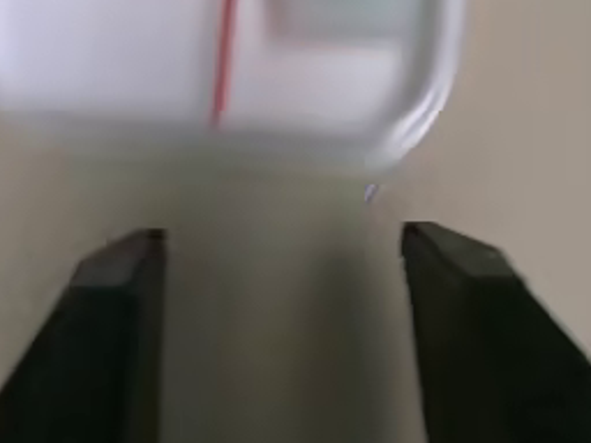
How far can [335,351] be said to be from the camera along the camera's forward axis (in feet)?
0.495

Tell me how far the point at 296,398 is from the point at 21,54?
76mm

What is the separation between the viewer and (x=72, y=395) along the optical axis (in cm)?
8.4

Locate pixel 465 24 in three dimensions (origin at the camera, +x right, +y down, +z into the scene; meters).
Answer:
(0.028, -0.033, 0.157)

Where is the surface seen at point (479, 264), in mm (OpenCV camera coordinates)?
(21, 5, 110)

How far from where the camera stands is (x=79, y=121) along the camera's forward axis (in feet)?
0.511

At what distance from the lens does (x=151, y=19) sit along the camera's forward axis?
156mm

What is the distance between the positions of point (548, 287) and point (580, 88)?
34 millimetres

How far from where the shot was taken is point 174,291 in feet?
0.503

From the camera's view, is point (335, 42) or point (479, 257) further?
point (335, 42)

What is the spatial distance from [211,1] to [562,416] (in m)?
0.098

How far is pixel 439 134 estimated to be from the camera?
15.5cm

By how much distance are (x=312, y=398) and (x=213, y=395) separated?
16 millimetres

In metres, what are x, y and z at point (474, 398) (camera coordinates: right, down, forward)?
(0.018, 0.018, 0.097)

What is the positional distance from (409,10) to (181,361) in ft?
0.231

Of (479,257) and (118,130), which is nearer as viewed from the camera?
(479,257)

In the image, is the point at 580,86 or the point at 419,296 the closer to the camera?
the point at 419,296

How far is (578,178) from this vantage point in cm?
15.3

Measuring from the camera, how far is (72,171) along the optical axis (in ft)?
0.511

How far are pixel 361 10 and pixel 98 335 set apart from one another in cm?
8.5

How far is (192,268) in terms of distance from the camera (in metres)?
0.153
